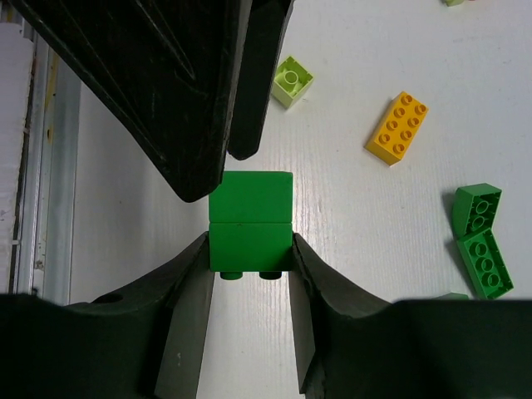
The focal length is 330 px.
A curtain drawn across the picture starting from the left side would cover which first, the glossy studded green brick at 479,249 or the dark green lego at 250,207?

The dark green lego.

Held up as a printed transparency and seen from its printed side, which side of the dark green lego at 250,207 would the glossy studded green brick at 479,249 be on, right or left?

Right.

